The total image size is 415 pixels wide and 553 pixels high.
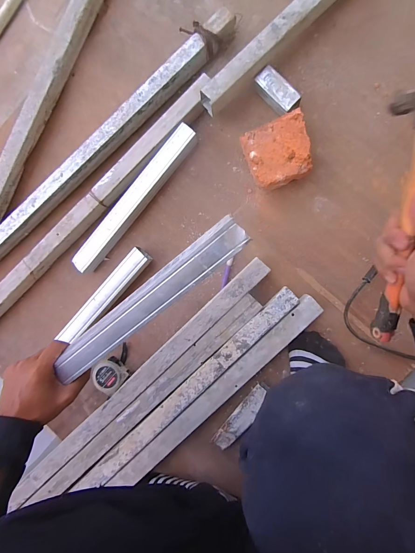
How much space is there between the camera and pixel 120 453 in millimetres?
550

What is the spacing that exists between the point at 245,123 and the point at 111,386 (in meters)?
0.58

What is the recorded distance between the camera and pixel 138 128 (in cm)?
56.2

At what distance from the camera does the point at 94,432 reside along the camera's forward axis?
21.94 inches

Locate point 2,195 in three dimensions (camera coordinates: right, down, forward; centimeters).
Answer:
(-42.0, -16.6, 57.7)

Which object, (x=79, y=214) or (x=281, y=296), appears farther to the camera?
(x=79, y=214)

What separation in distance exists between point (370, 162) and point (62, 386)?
62.5cm

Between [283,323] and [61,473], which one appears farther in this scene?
[61,473]

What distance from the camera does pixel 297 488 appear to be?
14.7 centimetres

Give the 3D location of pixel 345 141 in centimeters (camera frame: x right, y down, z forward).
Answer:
(25.9, -25.2, 52.8)

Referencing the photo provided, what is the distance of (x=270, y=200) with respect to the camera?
21.30 inches

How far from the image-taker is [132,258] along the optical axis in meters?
0.54

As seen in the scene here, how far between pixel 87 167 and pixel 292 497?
0.59 m

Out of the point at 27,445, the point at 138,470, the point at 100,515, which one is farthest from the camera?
the point at 138,470

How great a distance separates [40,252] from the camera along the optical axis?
0.56m

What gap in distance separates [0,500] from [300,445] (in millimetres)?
371

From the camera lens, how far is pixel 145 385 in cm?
53.7

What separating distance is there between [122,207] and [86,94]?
0.26m

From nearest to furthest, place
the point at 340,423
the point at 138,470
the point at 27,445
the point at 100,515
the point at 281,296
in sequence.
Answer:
1. the point at 340,423
2. the point at 100,515
3. the point at 27,445
4. the point at 281,296
5. the point at 138,470

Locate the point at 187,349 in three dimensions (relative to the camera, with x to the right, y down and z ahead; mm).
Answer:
(-38, 136, 524)

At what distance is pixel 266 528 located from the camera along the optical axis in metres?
0.15

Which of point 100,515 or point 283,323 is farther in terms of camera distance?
point 283,323

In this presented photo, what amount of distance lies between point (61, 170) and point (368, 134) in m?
0.59
